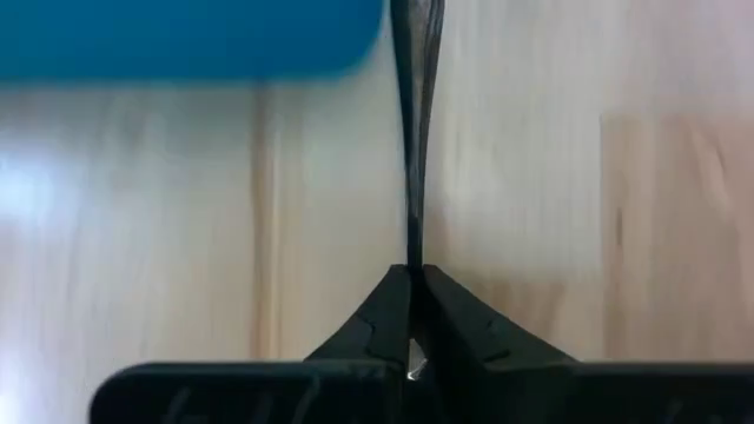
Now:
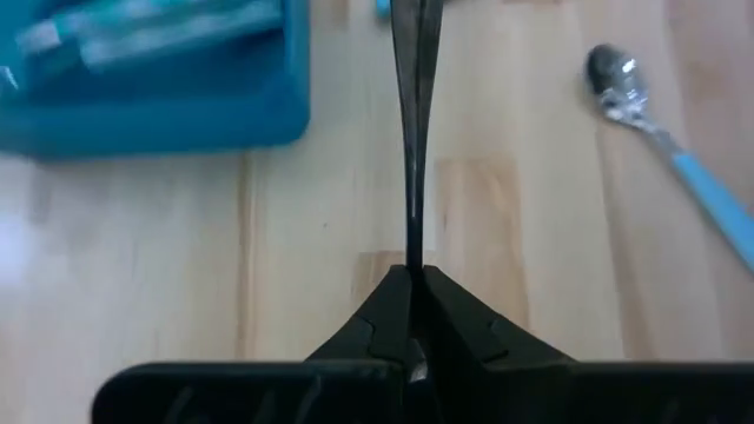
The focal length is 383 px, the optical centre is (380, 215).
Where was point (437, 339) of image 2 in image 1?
on the gripper
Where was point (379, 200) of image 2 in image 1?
[499, 183]
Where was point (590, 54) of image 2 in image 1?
out of view
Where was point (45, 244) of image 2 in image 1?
out of view
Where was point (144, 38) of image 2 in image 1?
out of view
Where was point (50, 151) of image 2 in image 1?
out of view
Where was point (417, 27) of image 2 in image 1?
moved
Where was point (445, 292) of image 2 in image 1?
on the gripper
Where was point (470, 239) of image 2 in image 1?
[664, 263]
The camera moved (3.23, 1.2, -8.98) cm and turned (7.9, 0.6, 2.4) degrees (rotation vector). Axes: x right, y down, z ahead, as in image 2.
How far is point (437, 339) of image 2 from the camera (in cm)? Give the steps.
In image 1: it moves with the camera, so can't triangulate
Depth by eye ~ 8.2 cm
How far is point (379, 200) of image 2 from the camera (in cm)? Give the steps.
In image 1: (499, 183)
Lens distortion: small
Corrected for the turn = (499, 183) rotated by (-7.9, -0.6, -2.4) degrees = (494, 231)
Parallax in x = 494 - 379 = 115 px
Pixels from centre = 494 - 380 = 114 px
Depth = (focal length * move right - pixels from centre * move ahead) / parallax = (383 * 3.23 - 114 * (-8.98)) / 115 = (1237.09 - (-1023.72)) / 115 = 2260.81 / 115 = 19.7 cm
